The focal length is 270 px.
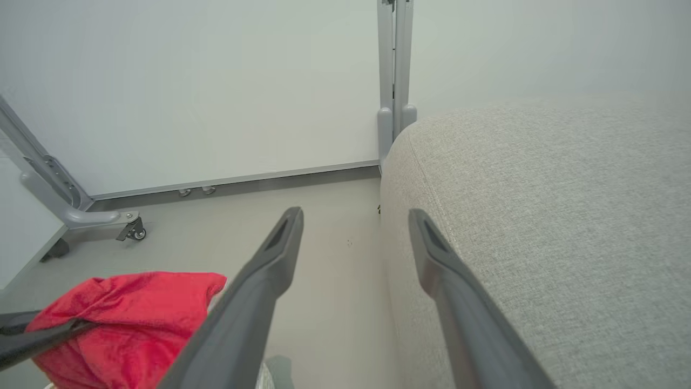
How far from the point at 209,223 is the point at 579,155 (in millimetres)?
829

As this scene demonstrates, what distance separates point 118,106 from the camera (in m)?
0.655

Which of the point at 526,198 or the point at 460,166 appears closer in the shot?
the point at 526,198

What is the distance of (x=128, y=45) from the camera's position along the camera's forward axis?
1.874ft

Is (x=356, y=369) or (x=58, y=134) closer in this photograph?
(x=356, y=369)

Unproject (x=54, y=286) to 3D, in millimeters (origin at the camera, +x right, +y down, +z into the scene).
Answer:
(-777, 247, 665)

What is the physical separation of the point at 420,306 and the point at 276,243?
0.195 meters

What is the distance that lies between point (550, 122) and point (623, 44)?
630 mm

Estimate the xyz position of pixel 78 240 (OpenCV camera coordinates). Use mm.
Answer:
(-828, 146, 787)

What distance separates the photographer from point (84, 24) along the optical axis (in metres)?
0.536

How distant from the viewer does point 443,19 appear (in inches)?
22.91

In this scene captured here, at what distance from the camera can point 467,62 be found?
643 mm

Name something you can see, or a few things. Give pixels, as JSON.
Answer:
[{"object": "red garment", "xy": [134, 307]}]

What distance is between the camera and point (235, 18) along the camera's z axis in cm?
55.9

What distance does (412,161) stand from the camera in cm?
35.1

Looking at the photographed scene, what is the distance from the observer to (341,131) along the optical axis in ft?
2.429

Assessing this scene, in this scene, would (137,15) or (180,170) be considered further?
(180,170)

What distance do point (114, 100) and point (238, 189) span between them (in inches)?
15.68
